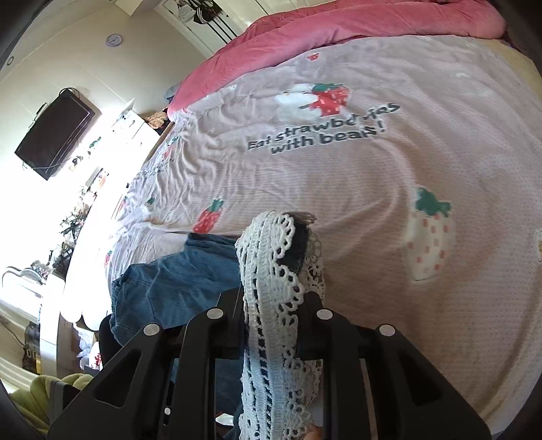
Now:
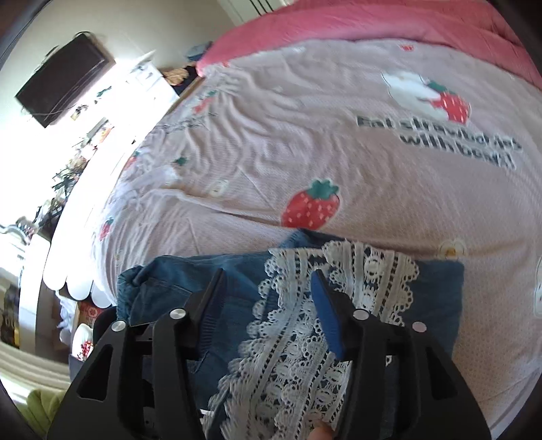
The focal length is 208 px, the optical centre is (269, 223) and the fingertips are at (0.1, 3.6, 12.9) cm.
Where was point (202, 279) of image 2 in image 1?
[151, 273]
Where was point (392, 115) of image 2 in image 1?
[272, 132]
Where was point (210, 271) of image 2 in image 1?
[156, 268]
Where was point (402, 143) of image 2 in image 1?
[270, 154]
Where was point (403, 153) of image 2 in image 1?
[266, 163]
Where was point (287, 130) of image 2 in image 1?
[206, 166]
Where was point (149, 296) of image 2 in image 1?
[126, 289]
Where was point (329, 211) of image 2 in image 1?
[216, 219]
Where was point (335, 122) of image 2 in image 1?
[233, 152]
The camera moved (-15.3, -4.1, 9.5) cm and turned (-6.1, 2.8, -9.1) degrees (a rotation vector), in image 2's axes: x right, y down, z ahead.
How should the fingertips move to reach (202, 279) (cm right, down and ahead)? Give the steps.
Same point in image 1: (151, 273)
Lens distortion: too large to triangulate
Depth by eye ≈ 20.8 cm
Right of the camera ≈ -7.1 cm
Down from the camera ≈ 6.0 cm
Offset = (right, down, depth) - fingertips = (-7.1, 6.0, 20.8) - (0.1, 3.6, 12.9) = (-7.2, 2.4, 7.9) cm
Would the fingertips close on that exact spot? no
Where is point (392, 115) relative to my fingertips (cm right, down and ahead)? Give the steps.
Same point in image 1: (272, 132)
Lens distortion: too large to triangulate
Depth by eye ≈ 22.0 cm
Right of the camera ≈ 16.9 cm
Down from the camera ≈ -14.7 cm
Offset = (right, down, depth) - fingertips = (16.9, -14.7, 22.0) - (0.1, 3.6, 12.9) = (16.8, -18.3, 9.1) cm
Would the fingertips close on that exact spot? no
